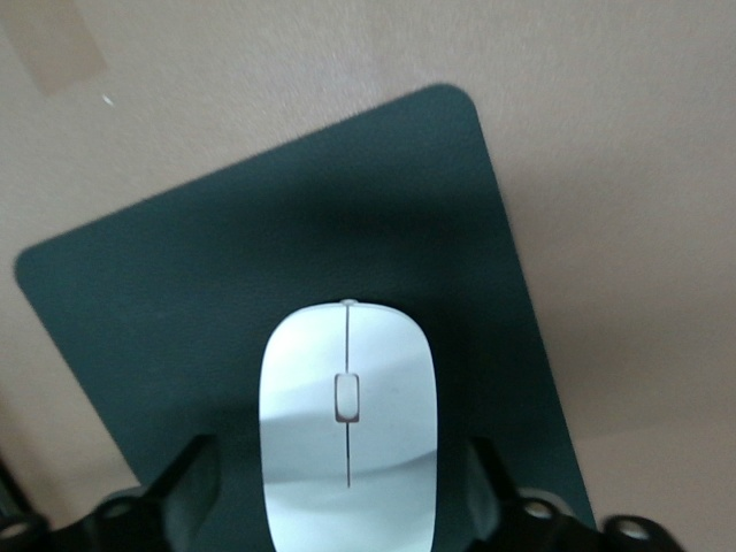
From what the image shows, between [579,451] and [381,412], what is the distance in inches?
3.22

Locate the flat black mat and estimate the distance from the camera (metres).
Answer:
(174, 299), 0.153 metres

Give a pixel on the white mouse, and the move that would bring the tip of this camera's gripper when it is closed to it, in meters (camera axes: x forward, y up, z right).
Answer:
(346, 415), offset (-0.019, 0.018, 0.002)

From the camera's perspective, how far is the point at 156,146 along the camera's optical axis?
140mm

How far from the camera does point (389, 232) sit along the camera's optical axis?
0.15 meters

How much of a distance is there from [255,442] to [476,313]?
95 millimetres

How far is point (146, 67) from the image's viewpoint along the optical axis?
0.13 m

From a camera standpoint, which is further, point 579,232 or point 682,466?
point 682,466

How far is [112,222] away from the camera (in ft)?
0.48

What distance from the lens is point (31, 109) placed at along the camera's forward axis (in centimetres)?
13.8

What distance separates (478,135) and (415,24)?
37mm

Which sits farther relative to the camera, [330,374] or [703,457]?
[703,457]

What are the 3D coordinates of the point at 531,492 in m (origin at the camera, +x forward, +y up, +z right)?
(0.172, -0.082, 0.062)

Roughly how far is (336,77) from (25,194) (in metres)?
0.11

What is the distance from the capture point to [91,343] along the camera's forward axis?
158 mm

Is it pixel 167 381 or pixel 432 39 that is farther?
pixel 167 381

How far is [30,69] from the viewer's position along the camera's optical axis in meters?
0.13

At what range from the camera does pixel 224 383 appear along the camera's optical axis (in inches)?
6.36

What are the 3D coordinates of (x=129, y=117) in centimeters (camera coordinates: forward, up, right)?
(13.8, 5.1, -7.5)
